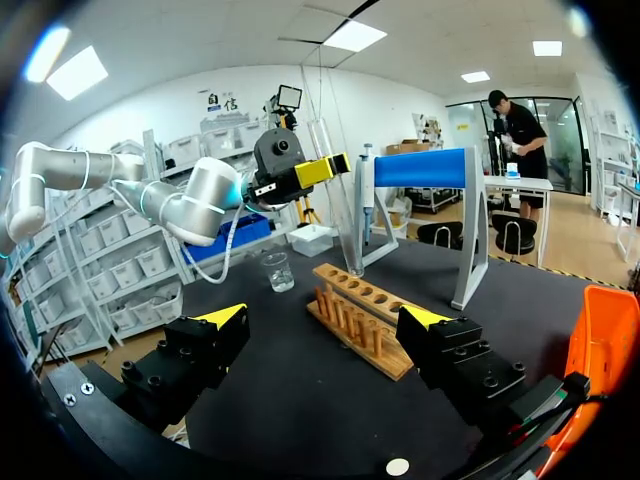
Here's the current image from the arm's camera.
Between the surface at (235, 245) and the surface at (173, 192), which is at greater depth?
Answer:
surface at (235, 245)
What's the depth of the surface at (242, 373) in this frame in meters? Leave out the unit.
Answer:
0.27
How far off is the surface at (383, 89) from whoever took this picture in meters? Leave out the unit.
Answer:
3.15
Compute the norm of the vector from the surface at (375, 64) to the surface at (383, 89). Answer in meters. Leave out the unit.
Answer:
0.67
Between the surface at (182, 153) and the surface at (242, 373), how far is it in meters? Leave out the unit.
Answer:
1.80
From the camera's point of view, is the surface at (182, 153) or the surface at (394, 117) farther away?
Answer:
surface at (394, 117)
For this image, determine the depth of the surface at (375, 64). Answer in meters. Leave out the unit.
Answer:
2.54
